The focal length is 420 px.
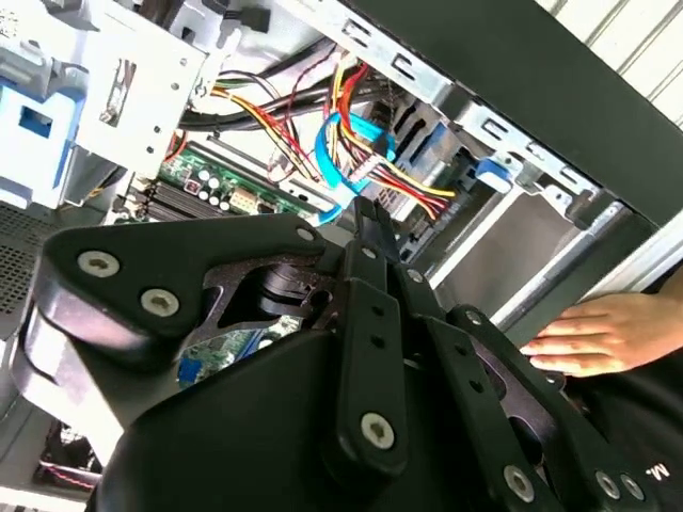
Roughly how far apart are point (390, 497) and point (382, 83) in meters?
0.242

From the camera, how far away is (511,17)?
0.492 feet

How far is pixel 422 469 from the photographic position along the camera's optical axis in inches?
2.77

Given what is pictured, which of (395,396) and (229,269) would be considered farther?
(229,269)

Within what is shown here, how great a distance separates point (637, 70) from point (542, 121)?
0.243 meters

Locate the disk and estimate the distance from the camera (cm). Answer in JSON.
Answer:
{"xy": [422, 149], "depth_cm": 24.0}

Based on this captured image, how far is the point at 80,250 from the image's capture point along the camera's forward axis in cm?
7.2

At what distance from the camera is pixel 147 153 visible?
0.179 metres

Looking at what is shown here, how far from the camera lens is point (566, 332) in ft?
1.489

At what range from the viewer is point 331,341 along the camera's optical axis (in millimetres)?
90

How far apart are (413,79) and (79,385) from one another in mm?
149

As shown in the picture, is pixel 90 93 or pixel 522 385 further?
pixel 90 93

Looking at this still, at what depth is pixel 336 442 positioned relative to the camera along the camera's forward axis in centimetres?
6.1

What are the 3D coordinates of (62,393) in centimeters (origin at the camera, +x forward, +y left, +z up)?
(7.2, 4.8, -2.4)

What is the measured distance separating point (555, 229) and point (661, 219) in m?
0.054

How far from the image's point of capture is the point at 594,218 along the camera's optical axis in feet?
0.669

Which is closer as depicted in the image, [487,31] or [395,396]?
[395,396]

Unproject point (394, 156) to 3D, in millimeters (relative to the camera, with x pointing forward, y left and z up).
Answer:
(258, -33, 60)
